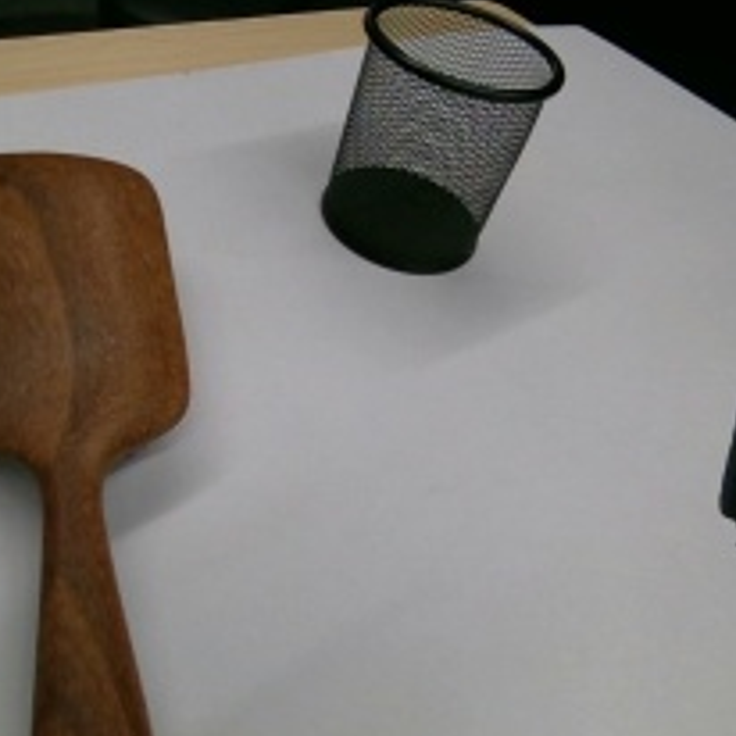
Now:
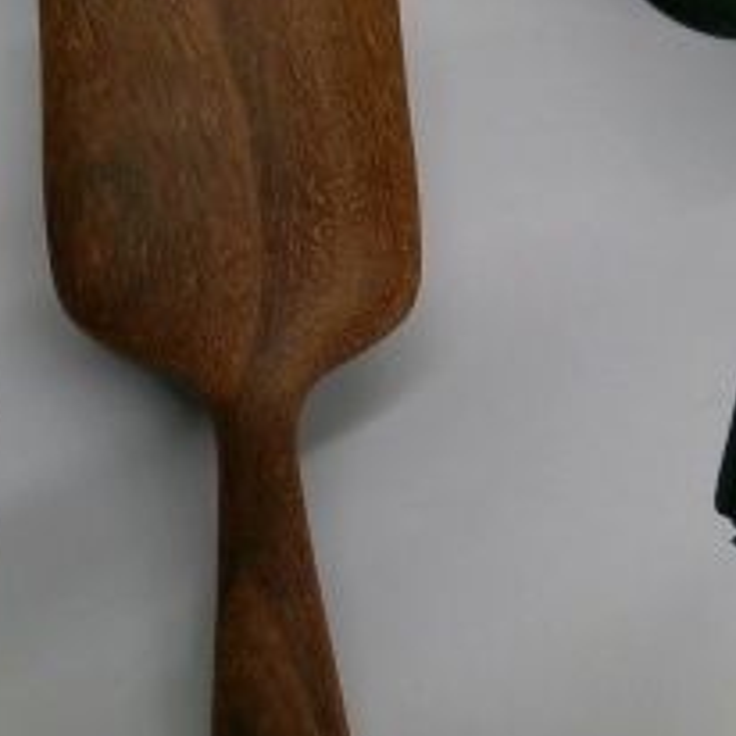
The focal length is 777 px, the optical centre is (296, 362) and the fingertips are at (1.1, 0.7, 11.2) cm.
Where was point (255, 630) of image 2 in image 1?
[66, 621]
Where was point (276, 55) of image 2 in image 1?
[83, 264]
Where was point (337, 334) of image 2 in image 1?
[127, 421]
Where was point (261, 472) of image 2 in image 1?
[72, 511]
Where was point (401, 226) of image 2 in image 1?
[171, 359]
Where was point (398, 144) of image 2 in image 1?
[167, 314]
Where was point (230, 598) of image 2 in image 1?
[48, 601]
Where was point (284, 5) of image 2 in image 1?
[88, 239]
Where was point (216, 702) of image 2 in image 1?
[36, 682]
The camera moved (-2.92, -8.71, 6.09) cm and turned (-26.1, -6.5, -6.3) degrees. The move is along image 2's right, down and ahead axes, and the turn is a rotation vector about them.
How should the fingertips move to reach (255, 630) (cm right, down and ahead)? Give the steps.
In image 1: (66, 621)
Lens distortion: small
Corrected for the turn = (66, 621) rotated by (26.1, 6.5, 6.3) degrees = (161, 236)
Disparity in y = 236 − 630 = -394 px
Pixels from centre = 236 − 362 = -126 px
Depth = (focal length × move down − pixels from centre × move ahead) / disparity = (777 × (-8.71) − (-126) × 6.09) / (-394) = (-6767.67 − (-767.34)) / (-394) = -6000.33 / (-394) = 15.2 cm
Right of the camera = (x − centre x) × depth / focal length = (255 − 296) × 15.2 / 777 = -0.8 cm
Down from the camera = (y − centre y) × depth / focal length = (630 − 362) × 15.2 / 777 = 5.2 cm
From the fingertips = (right, down, depth) − fingertips = (-0.8, 5.2, 15.2) − (1.1, 0.7, 11.2) = (-1.9, 4.5, 4.0) cm
Between the fingers? no
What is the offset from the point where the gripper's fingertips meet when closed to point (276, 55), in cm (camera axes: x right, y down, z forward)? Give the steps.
In image 1: (83, 264)
Lens distortion: small
Corrected for the turn = (83, 264) rotated by (26.1, 6.5, 6.3) degrees = (181, -163)
Disparity in y = -163 − 55 = -218 px
Pixels from centre = -163 − 362 = -525 px
Depth = (focal length × move down − pixels from centre × move ahead) / disparity = (777 × (-8.71) − (-525) × 6.09) / (-218) = (-6767.67 − (-3197.25)) / (-218) = -3570.42 / (-218) = 16.4 cm
Right of the camera = (x − centre x) × depth / focal length = (276 − 296) × 16.4 / 777 = -0.4 cm
Down from the camera = (y − centre y) × depth / focal length = (55 − 362) × 16.4 / 777 = -6.5 cm
From the fingertips = (right, down, depth) − fingertips = (-0.4, -6.5, 16.4) − (1.1, 0.7, 11.2) = (-1.5, -7.2, 5.2) cm
Between the fingers? no
